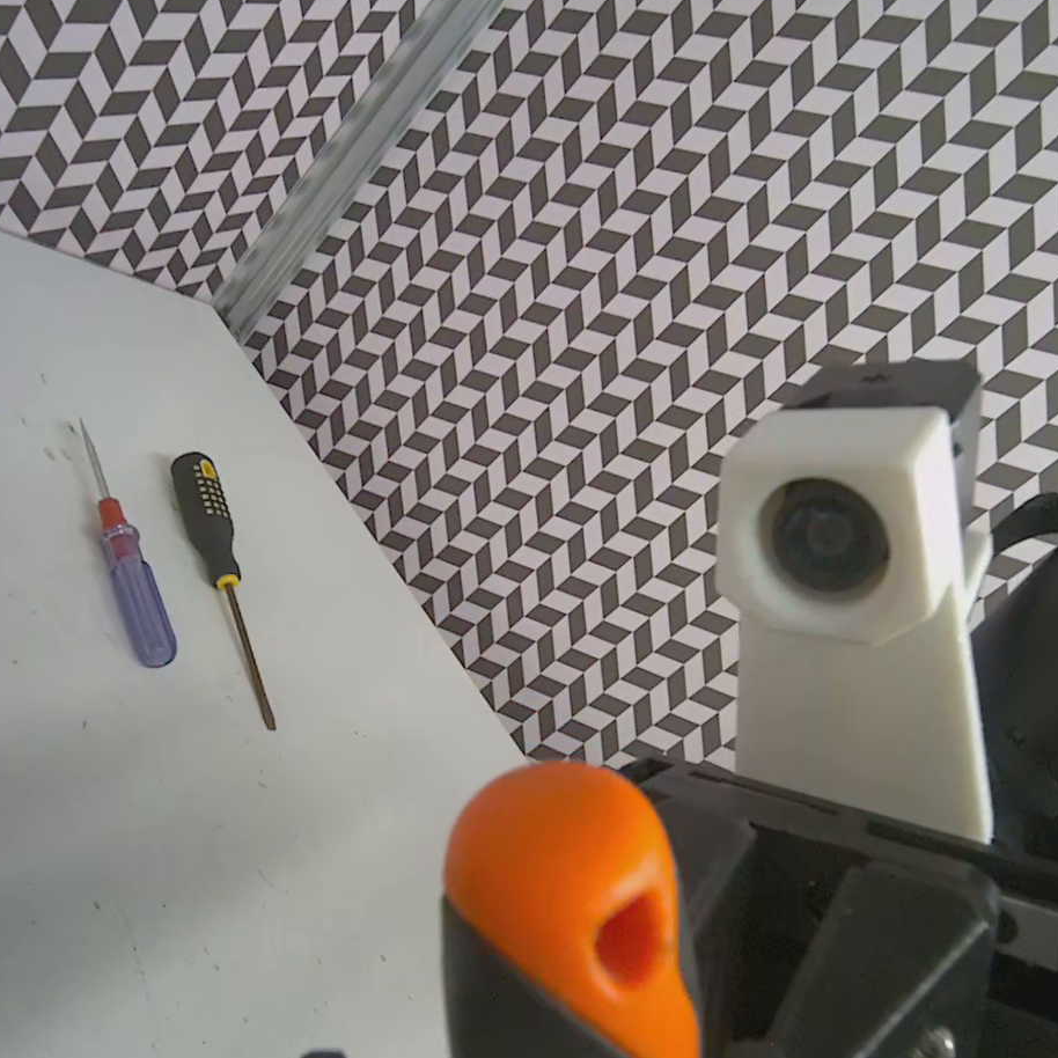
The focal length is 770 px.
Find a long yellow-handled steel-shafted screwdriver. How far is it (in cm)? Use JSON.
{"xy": [198, 491], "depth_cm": 51.0}
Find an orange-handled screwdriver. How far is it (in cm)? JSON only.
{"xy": [577, 1045], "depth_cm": 7.3}
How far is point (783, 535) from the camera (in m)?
0.131
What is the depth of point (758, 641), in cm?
15.6
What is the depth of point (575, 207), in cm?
69.3
